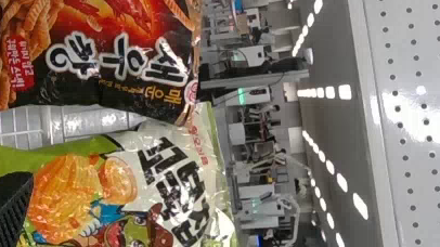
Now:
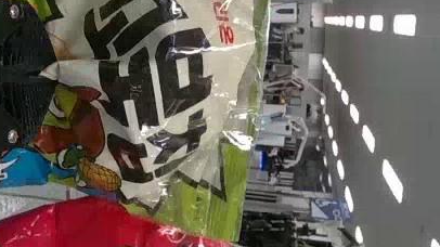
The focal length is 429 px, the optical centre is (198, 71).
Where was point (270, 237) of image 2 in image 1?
out of view
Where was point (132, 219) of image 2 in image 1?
out of view
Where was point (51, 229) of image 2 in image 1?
out of view
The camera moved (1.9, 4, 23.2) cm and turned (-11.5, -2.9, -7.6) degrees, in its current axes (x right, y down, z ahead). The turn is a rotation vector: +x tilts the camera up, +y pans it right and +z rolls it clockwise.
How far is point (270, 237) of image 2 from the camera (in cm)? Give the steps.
In image 1: out of view, so can't triangulate
Depth by eye ≈ 380.1 cm
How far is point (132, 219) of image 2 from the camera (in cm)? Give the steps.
In image 1: out of view, so can't triangulate
Depth by eye ≈ 22.7 cm
